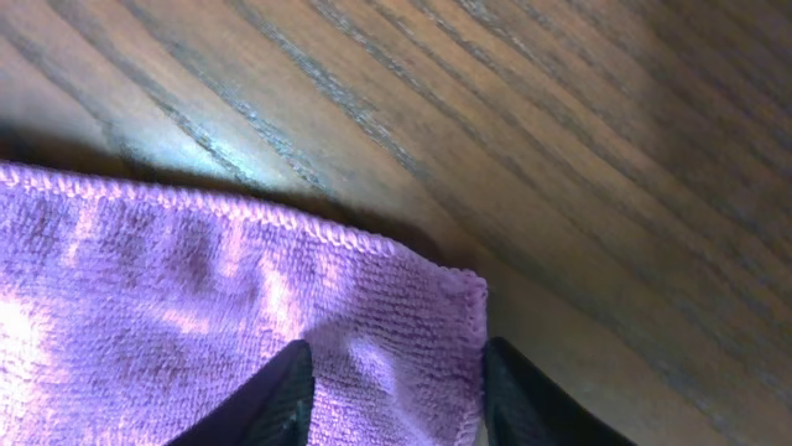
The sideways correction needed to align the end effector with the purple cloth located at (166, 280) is 5.4 centimetres left.
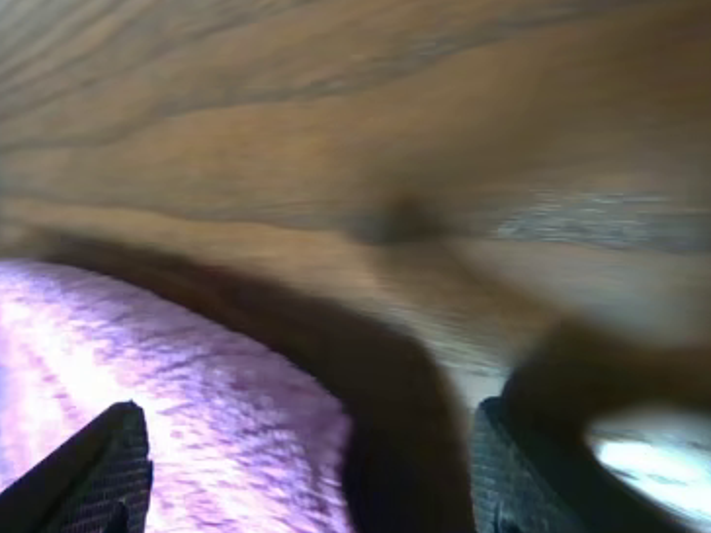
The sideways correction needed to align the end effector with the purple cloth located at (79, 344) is 6.2 centimetres left.
